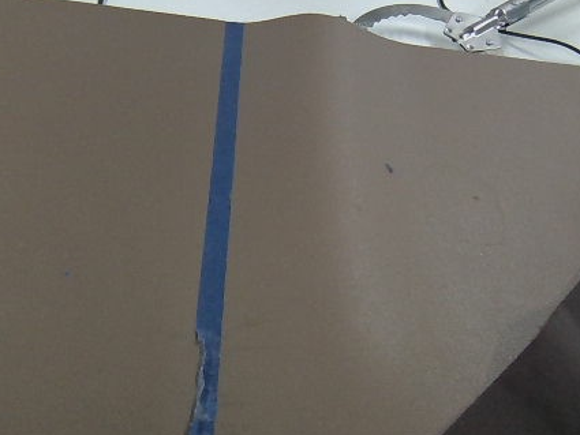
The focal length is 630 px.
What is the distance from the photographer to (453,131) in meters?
0.333

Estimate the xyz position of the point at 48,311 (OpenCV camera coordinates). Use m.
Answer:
(-0.090, 0.035, 0.237)

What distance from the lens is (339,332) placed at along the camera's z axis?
9.71 inches

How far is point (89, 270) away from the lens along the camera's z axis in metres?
0.250

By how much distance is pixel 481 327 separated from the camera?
257mm

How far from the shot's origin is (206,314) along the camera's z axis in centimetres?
24.4

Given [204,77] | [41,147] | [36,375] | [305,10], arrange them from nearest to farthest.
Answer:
[36,375]
[41,147]
[204,77]
[305,10]

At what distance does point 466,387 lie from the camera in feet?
0.782

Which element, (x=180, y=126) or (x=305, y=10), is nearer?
(x=180, y=126)

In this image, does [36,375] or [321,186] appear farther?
[321,186]

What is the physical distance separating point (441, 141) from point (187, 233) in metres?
0.142

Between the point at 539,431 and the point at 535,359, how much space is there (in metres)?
0.031

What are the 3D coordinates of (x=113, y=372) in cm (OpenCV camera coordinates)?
(-6.2, 5.5, 22.4)

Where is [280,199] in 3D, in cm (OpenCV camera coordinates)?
(-0.4, -0.8, 28.6)

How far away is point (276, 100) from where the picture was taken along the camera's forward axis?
32.9 centimetres

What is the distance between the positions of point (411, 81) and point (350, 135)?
0.062 metres

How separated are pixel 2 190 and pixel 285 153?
12.5 centimetres

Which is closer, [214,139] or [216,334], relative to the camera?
[216,334]

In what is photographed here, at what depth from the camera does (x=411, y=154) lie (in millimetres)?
317

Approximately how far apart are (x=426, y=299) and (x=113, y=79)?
18.6cm

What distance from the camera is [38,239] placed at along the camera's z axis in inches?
10.09

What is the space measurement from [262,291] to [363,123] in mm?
117

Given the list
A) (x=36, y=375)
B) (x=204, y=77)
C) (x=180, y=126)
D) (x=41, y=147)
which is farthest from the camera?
(x=204, y=77)
